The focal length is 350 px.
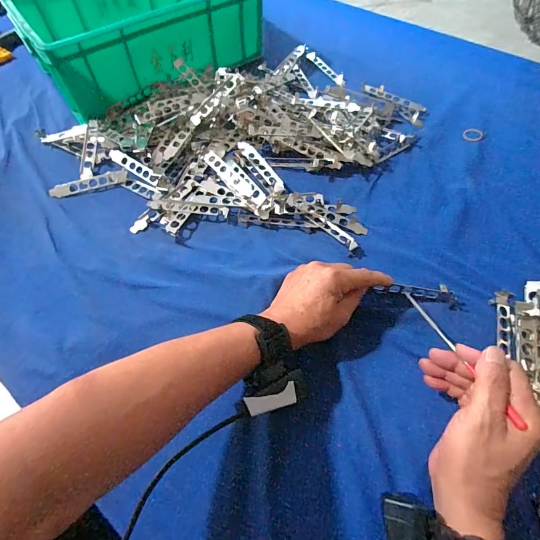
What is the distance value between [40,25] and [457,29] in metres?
2.380

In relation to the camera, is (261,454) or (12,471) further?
(261,454)

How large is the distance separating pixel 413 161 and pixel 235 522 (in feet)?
1.737

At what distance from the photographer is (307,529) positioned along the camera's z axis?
339 millimetres

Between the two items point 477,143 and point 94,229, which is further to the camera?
point 477,143

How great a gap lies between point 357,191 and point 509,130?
0.314 meters

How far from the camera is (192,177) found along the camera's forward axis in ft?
1.725

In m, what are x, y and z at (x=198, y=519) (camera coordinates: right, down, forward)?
(-0.065, 0.224, 0.332)

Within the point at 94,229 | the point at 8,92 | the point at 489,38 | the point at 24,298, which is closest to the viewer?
the point at 24,298

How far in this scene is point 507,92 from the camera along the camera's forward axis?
0.645 metres

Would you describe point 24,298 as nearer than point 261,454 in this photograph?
No

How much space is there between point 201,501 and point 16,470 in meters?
0.208

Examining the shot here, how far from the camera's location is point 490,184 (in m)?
0.522

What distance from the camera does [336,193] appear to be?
20.46 inches

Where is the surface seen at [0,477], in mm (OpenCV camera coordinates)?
(-128, 98, 170)

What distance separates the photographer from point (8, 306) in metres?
0.427

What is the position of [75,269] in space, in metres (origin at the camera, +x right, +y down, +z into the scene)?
(-0.261, -0.002, 0.459)

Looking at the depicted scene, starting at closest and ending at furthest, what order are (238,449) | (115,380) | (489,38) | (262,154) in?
(115,380), (238,449), (262,154), (489,38)

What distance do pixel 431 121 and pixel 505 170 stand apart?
151mm

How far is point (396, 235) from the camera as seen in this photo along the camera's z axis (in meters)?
0.484

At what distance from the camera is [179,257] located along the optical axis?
1.535 feet

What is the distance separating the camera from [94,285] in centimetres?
44.6

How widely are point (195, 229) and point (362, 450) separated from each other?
0.333 metres
